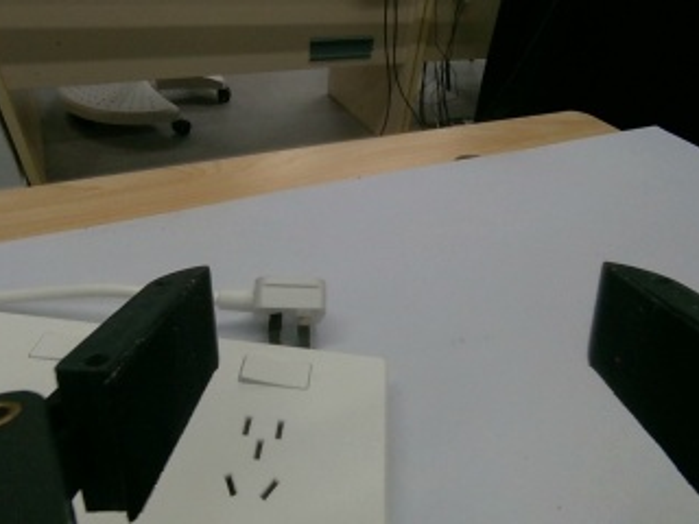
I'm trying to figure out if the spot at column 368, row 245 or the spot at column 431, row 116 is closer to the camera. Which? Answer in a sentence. It looks like the spot at column 368, row 245 is nearer.
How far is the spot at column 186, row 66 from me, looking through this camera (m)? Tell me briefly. Depth: 1.27 metres.
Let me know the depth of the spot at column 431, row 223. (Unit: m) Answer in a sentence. That's 0.35 metres.
